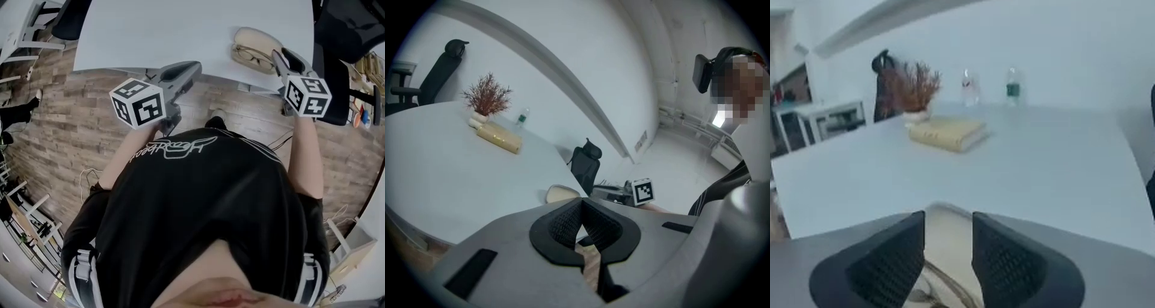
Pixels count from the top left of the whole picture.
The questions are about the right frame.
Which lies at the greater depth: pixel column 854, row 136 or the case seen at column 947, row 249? Pixel column 854, row 136 lies farther out.
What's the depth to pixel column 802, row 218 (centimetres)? The camera is 29.6 cm from pixel column 802, row 218.
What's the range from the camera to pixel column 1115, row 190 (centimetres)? That's 31.2 cm.
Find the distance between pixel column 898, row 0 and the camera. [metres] Roughly 0.969 m.
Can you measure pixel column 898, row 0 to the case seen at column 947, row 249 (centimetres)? Roughly 140.8 cm in a straight line.
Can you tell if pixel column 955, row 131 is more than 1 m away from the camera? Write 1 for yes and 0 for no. 0
